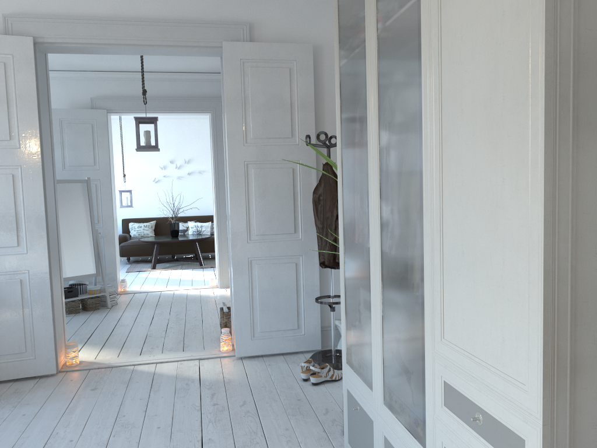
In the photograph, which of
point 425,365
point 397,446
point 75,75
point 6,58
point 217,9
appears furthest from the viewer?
point 75,75

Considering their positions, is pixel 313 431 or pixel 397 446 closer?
pixel 397 446

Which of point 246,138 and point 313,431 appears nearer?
point 313,431

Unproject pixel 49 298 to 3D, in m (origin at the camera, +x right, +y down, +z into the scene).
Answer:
(-1.75, 0.45, 3.62)

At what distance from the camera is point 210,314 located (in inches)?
214

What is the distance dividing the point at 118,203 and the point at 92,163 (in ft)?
13.6

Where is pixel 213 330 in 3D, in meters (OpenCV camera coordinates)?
(-0.79, 0.90, 4.78)

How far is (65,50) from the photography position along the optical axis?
3.71 m

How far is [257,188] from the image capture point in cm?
385

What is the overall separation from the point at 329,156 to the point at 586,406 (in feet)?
9.20

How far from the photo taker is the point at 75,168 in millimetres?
6357

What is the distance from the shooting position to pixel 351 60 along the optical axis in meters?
4.70

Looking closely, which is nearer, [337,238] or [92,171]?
[337,238]

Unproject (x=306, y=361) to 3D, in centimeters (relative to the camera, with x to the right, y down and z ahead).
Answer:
(6, 88, 353)

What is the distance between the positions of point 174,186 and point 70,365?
7.09 m

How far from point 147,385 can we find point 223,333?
79 centimetres

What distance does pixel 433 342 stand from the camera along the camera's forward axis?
148 centimetres

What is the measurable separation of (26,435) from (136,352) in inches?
56.2

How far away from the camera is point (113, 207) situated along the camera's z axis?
263 inches

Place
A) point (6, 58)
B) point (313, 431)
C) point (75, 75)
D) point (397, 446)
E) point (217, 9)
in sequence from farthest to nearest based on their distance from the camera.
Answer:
point (75, 75)
point (217, 9)
point (6, 58)
point (313, 431)
point (397, 446)

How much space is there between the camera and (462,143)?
1.28 meters

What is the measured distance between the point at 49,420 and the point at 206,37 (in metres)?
2.71

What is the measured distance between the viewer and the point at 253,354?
3.93 m
